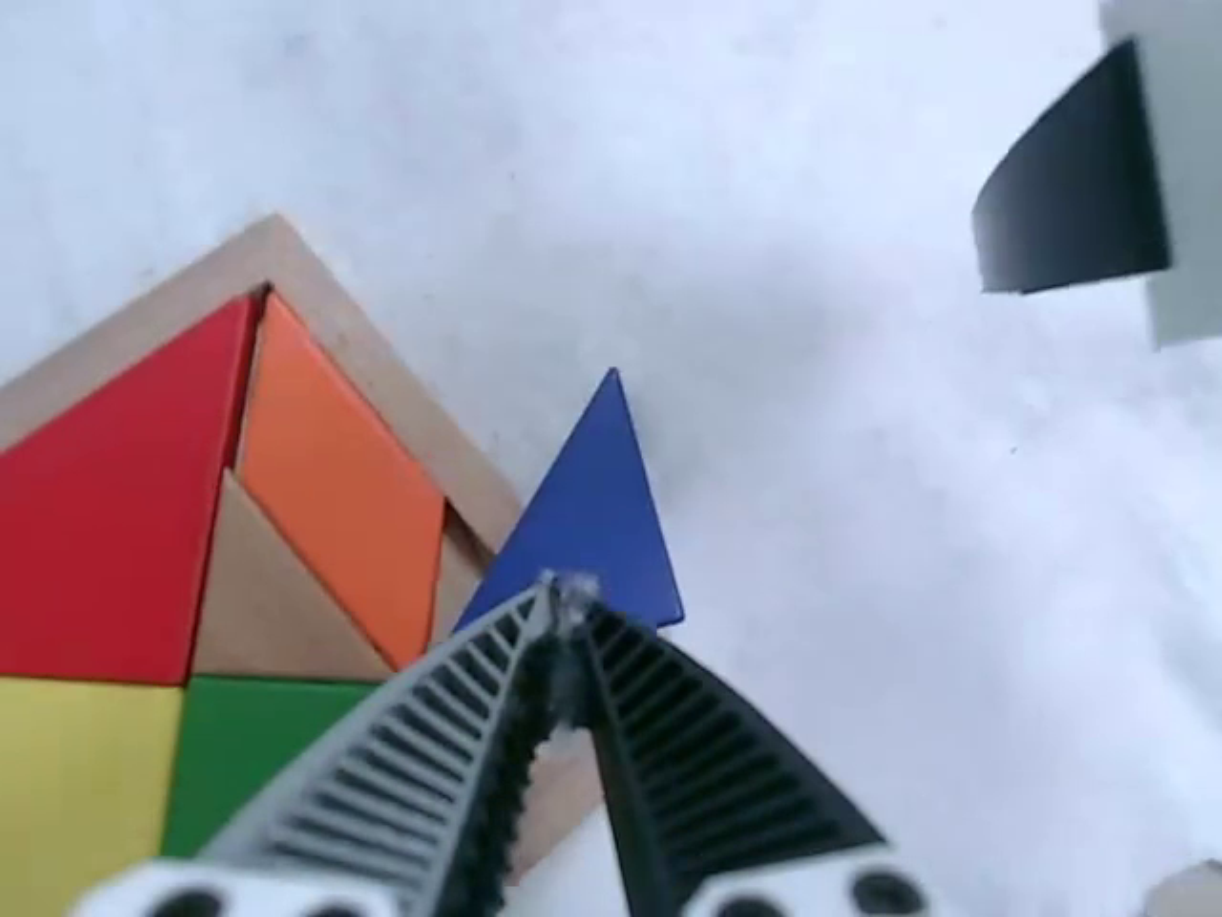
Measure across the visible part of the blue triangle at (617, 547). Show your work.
Physical size ≈ 2.9 cm
Opposite edges: (532, 496), (675, 582)
Size in the image = √((675 - 532)² + (582 - 496)²) = 167 px
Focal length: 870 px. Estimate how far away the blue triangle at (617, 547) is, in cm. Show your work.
Depth = focal length · physical size / size in the image = 870 · 2.9 / 167 = 15.1 cm
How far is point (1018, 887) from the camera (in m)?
0.164
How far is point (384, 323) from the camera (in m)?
0.156
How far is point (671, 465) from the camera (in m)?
0.161
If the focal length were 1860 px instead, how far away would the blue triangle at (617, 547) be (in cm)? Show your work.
Depth = focal length · physical size / size in the image = 1860 · 2.9 / 167 = 32.3 cm
